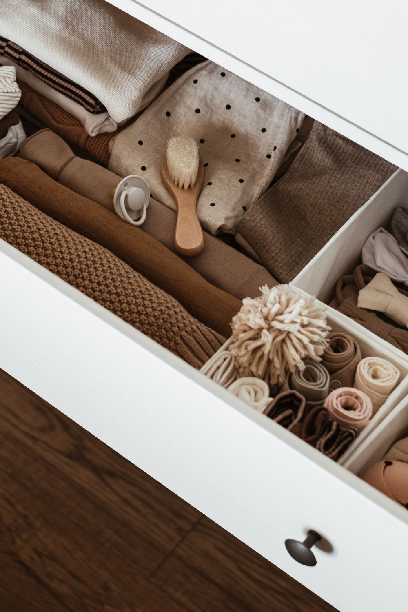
[request] How far is the rolled sock at pixel (376, 379) from me, looking through this camera?
[reply] 34.2 inches
[request] what is distance between the polka dot linen cloth at pixel (220, 140) and the cream pom pom at pixel (277, 333)
[reply] 13.2 inches
[request] Q: distance between the wooden baby hair brush at pixel (185, 192) and point (141, 264)?
[reply] 4.7 inches
